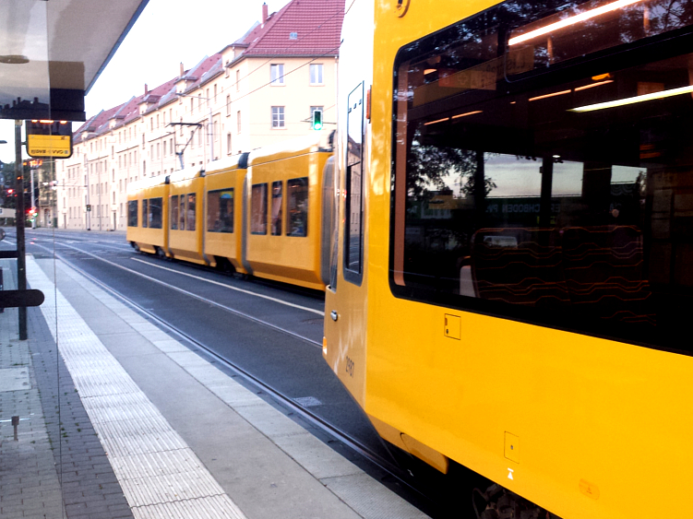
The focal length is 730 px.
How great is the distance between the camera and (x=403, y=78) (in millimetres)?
3588

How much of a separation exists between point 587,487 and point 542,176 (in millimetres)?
1125

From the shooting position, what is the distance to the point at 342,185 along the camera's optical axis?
504cm

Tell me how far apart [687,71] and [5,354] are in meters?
5.42

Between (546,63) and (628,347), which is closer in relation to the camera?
(628,347)

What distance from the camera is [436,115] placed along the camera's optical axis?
10.9 ft

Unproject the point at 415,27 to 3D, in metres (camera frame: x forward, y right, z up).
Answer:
(3.44, 0.33, 1.10)

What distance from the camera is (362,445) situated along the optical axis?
5.36 metres

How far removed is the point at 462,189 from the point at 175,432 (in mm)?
3465

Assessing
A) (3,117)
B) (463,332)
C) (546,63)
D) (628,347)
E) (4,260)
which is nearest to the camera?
(628,347)

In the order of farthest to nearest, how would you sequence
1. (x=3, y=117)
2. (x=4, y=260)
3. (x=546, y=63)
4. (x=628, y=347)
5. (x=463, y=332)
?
(x=4, y=260)
(x=3, y=117)
(x=463, y=332)
(x=546, y=63)
(x=628, y=347)

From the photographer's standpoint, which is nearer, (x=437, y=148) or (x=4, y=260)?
(x=437, y=148)

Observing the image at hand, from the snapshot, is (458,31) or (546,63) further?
(458,31)

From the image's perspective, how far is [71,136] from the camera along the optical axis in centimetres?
721

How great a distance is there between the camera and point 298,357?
28.7 feet

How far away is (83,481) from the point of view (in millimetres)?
4628

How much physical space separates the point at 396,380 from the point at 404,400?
0.13 meters

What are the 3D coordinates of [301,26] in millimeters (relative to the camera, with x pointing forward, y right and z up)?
(50718, -3131, 16215)

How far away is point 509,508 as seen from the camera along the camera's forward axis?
312 cm

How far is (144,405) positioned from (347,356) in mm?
2693

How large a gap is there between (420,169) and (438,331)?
79cm

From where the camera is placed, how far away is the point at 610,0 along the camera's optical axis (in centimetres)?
233

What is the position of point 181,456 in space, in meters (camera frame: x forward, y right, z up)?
(5.07, -1.14, -1.37)
